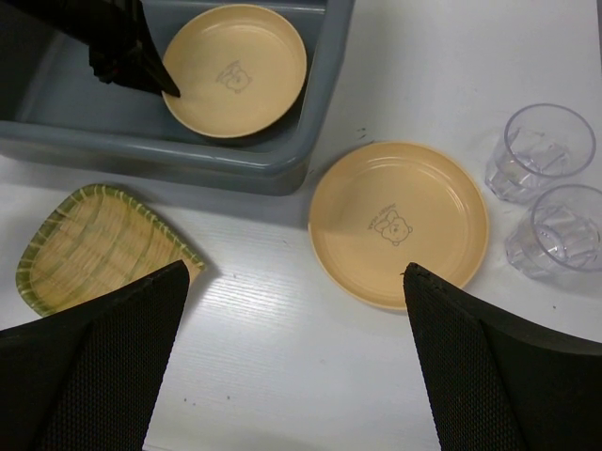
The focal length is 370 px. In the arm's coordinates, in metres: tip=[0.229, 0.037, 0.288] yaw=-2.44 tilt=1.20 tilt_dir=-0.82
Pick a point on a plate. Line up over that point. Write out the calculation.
Plate: pixel (396, 204)
Where the gripper would land: (336, 319)
Offset right in the image ≈ 0.073 m
Offset up in the image ≈ 0.133 m
Image right, in the arm's axes = (cos(yaw), sin(yaw)) = (cos(-2.44), sin(-2.44)) = (-0.764, -0.645)
Image up, in the arm's axes = (-sin(yaw), cos(yaw)) = (0.645, -0.764)
Move = offset right * image right + offset up * image up = 0.073 * (-0.764, -0.645) + 0.133 * (0.645, -0.764) = (0.030, -0.149) m
Goal = tip + move = (0.229, 0.037) + (0.030, -0.149) = (0.259, -0.112) m
Distance to move = sqrt(0.030^2 + (-0.149)^2) = 0.152 m
Lined up before the move (within 0.02 m)? 0.152 >= 0.02, so no
